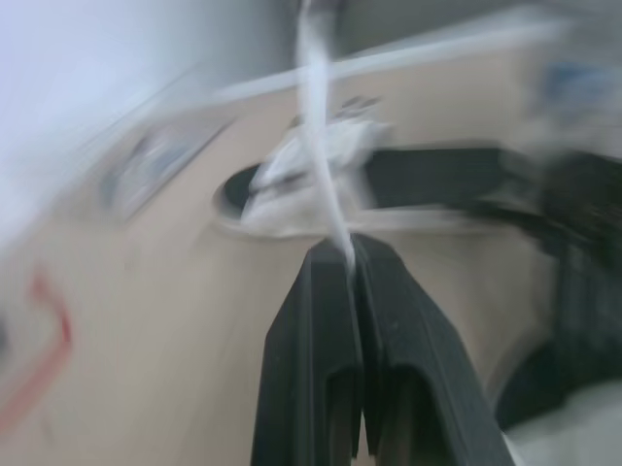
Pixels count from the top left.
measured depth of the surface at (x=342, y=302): 65 millimeters
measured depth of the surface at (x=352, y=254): 80 millimeters
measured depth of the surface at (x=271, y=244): 294 millimeters
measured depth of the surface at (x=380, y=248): 82 millimeters
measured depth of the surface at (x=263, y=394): 62 millimeters
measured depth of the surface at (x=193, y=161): 481 millimeters
